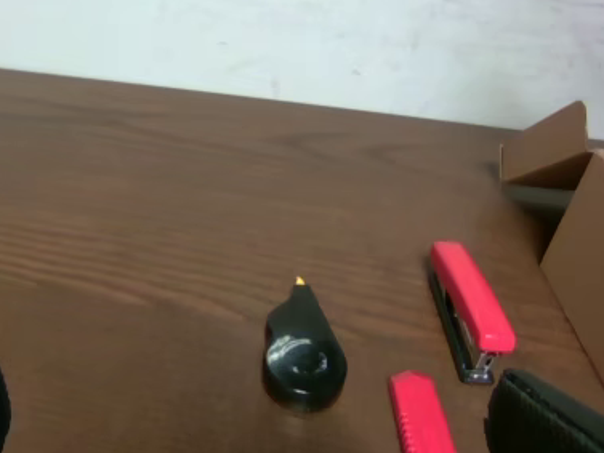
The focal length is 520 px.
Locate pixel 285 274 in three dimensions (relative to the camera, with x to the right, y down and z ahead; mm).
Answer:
(-12, 34, 368)

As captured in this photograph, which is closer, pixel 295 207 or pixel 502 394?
pixel 502 394

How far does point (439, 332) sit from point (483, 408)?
5.6 centimetres

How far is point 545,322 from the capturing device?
365 mm

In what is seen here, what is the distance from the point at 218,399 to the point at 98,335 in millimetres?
84

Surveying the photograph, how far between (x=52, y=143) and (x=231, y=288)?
0.858ft

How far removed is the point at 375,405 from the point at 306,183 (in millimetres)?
227

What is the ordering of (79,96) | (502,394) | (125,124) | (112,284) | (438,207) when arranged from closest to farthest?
(502,394) → (112,284) → (438,207) → (125,124) → (79,96)

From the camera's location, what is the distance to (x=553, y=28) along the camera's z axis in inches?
21.68

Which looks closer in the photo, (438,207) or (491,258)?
(491,258)

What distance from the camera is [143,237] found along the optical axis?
381 millimetres

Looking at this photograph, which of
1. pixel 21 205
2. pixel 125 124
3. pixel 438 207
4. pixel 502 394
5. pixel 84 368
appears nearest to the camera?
pixel 502 394

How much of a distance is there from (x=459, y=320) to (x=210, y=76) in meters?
0.412

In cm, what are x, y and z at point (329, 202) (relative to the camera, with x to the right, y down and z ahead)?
(2.2, -2.1, 45.0)

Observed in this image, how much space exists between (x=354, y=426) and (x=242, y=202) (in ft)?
0.700

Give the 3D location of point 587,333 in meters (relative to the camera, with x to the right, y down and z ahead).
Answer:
(0.176, 0.067, 0.346)

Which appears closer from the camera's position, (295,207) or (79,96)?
(295,207)

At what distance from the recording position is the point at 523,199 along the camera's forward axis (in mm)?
494

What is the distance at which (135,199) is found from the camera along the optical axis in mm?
420

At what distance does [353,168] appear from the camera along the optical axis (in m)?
0.502

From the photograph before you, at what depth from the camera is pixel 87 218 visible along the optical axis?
1.280ft

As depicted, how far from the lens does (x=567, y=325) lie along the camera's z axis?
0.365 meters

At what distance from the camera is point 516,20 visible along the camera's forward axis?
0.548 metres
